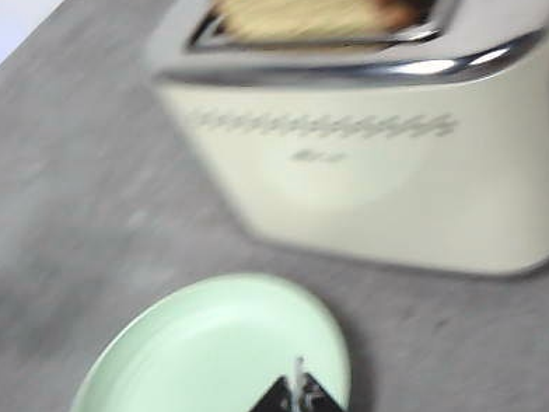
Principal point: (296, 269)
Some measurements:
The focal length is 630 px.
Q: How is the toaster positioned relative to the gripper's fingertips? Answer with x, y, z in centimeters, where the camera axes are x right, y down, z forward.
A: (7.0, -9.1, 19.7)
